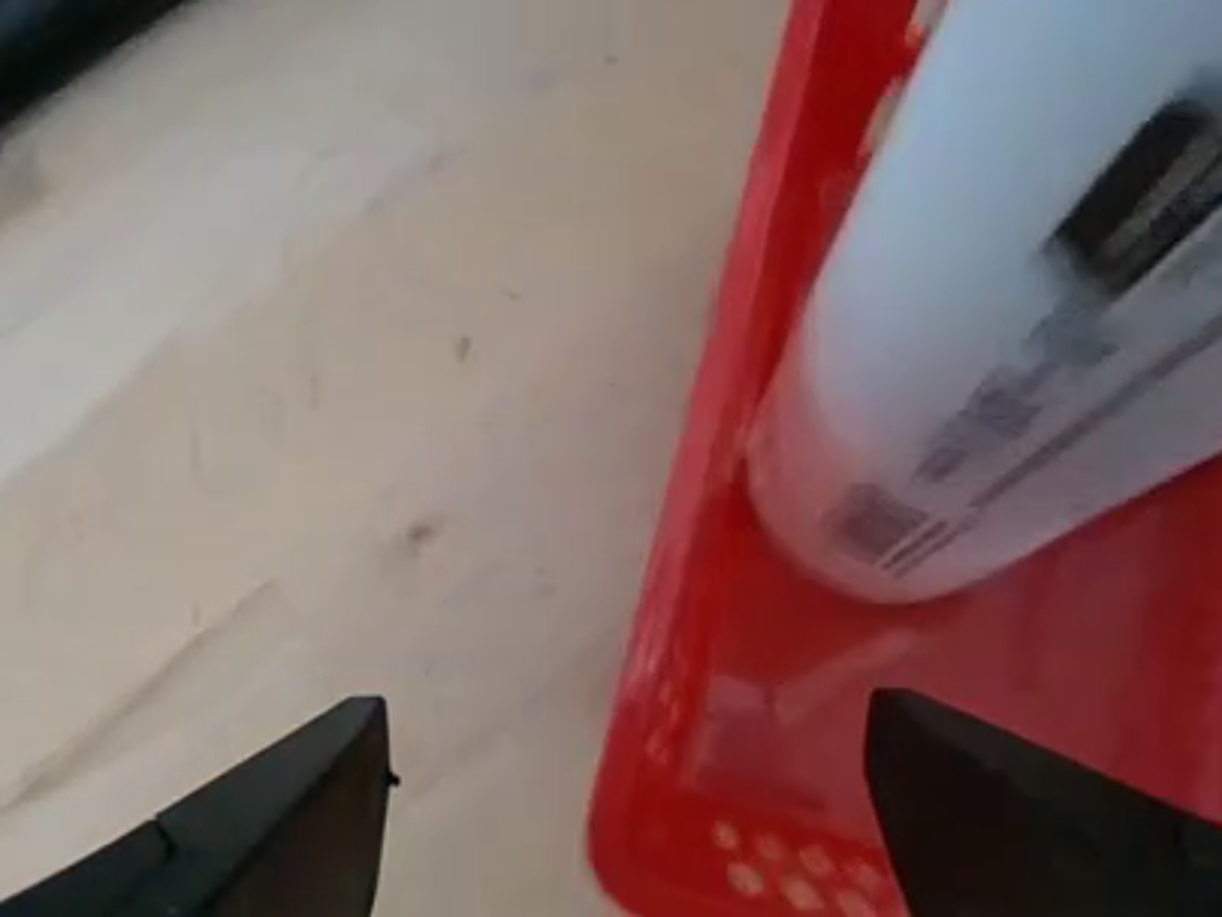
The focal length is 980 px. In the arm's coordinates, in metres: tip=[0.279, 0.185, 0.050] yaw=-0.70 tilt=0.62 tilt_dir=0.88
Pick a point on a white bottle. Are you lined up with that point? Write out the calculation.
White bottle: at (1163, 230)
Where the gripper would land, going straight down: (593, 760)
Gap right in the picture ≈ 0.037 m
Gap up in the picture ≈ 0.032 m
Picture right, in the arm's axes = (cos(yaw), sin(yaw)) = (cos(-0.70), sin(-0.70)) = (0.765, -0.644)
Picture up, in the arm's axes = (-sin(yaw), cos(yaw)) = (0.644, 0.765)
Move = gap right · picture right + gap up · picture up = 0.037 · (0.765, -0.644) + 0.032 · (0.644, 0.765) = (0.049, 0.001) m
Goal = tip + move = (0.279, 0.185) + (0.049, 0.001) = (0.328, 0.186) m
Distance to move = √(0.049² + 0.001²) = 0.049 m
Lined up (within 0.02 m)? 0.049 ≥ 0.02, so no
